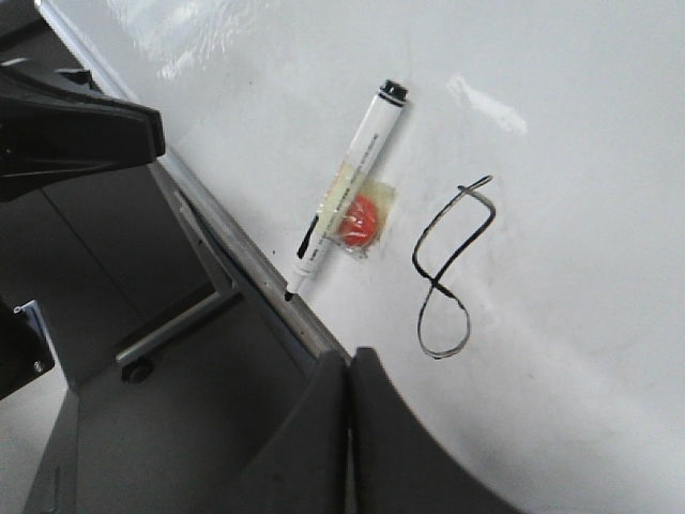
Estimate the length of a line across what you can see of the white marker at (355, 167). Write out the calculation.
Physical span ~ 13.9 cm
Opposite edges: (290, 299), (397, 83)
Span in pixels = sqrt((397 - 290)**2 + (299 - 83)**2) = 241 px
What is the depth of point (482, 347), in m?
0.246
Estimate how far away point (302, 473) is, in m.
0.068
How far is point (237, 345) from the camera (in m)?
1.384
